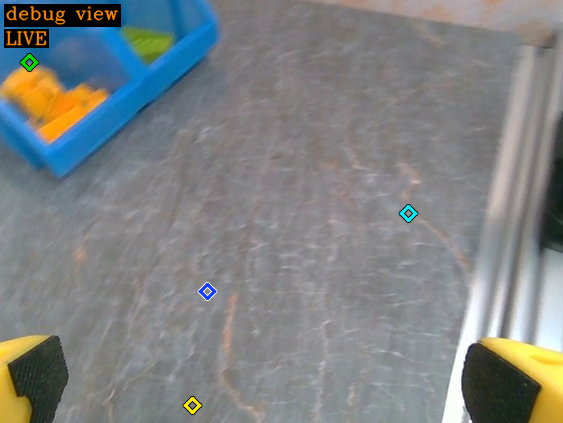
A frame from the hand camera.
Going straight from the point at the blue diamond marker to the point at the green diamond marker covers 44.8 cm.
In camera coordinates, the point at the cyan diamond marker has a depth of 42.7 cm.
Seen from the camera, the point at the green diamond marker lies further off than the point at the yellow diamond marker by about 24.0 cm.
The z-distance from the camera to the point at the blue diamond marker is 38.2 cm.
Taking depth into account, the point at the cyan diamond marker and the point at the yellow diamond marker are 27.0 cm apart.
